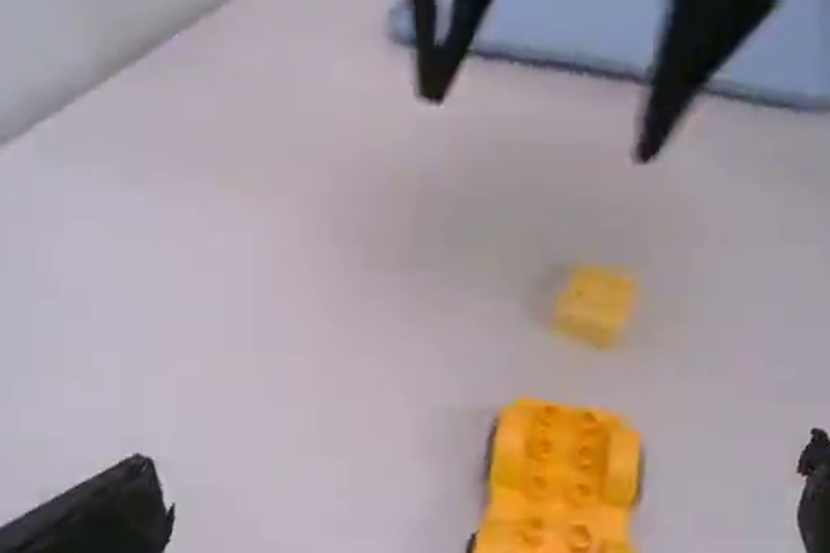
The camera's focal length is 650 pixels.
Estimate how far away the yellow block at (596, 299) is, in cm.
32.9
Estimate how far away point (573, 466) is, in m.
0.247
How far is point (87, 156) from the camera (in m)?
0.437
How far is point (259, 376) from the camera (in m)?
0.308
